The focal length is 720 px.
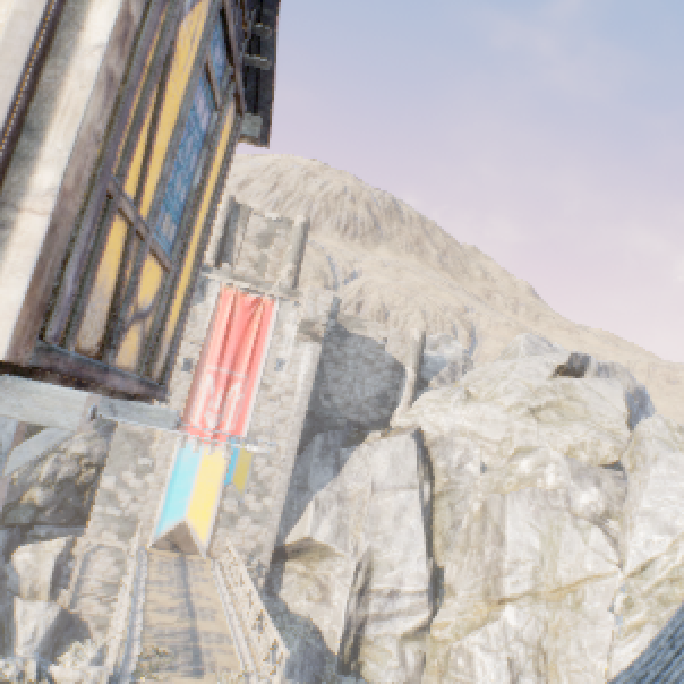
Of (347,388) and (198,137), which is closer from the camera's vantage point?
(198,137)

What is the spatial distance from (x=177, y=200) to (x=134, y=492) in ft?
110

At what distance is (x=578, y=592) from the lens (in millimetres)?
31672

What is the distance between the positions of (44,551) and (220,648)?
17275 mm

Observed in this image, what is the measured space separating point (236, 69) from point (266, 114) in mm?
1512

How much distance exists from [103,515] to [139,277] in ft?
113

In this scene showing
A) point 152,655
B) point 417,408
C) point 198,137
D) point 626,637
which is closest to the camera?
point 198,137

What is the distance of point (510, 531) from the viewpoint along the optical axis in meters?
35.0

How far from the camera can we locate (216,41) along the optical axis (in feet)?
18.2

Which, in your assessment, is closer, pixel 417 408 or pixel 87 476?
pixel 87 476

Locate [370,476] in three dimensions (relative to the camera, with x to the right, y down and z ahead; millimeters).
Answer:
(1703, 7278, 40304)

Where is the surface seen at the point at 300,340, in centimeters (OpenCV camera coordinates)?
(-212, -19, 3946)

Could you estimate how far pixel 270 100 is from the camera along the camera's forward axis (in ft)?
25.3

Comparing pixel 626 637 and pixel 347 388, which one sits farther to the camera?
pixel 347 388

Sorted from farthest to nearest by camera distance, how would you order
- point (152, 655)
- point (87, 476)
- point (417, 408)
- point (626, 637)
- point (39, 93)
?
point (417, 408), point (87, 476), point (626, 637), point (152, 655), point (39, 93)

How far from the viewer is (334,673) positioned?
3491 cm

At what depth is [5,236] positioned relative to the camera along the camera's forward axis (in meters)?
3.31

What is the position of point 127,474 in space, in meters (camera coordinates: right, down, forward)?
(-10.36, 6.38, 36.99)

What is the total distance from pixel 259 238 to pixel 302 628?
2216 centimetres

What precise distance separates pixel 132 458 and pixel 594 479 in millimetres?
22844

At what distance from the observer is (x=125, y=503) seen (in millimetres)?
36855

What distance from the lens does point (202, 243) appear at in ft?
22.8

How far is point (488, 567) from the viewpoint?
116ft
